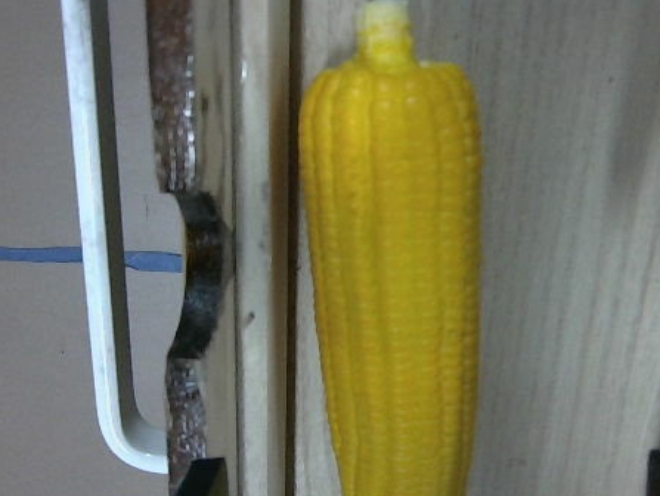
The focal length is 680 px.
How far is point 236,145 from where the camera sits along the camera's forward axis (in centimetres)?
16.4

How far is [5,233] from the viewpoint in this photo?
0.363 m

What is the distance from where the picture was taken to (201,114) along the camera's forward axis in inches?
6.09

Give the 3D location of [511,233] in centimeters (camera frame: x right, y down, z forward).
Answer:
(5.9, -0.4, 21.7)

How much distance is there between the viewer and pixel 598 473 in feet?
0.812

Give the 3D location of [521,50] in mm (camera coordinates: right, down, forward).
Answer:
(57, -58, 197)

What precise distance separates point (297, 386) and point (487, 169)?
8.8cm

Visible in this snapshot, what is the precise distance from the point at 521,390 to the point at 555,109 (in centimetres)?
9.9

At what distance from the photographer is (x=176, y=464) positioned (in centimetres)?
18.8

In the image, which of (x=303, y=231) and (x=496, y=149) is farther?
(x=496, y=149)

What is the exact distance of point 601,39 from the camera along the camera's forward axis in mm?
196

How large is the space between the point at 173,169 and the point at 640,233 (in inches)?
5.87

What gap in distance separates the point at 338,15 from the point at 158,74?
2.36 inches

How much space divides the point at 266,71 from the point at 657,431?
187mm

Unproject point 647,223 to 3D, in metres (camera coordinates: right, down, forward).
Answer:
(0.103, -0.008, 0.215)

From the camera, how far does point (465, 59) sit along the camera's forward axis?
196 millimetres

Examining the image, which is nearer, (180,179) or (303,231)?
(180,179)

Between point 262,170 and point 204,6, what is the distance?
0.041m

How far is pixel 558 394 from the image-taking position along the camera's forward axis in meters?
0.239

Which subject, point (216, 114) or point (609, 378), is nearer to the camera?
point (216, 114)

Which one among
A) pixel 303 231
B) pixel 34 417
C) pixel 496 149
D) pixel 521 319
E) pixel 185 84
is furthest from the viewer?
pixel 34 417

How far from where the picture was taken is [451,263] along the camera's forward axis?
16.3 centimetres

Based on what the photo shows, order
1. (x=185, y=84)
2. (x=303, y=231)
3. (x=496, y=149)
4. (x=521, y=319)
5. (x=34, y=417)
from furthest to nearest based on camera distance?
(x=34, y=417) > (x=521, y=319) > (x=496, y=149) > (x=303, y=231) > (x=185, y=84)
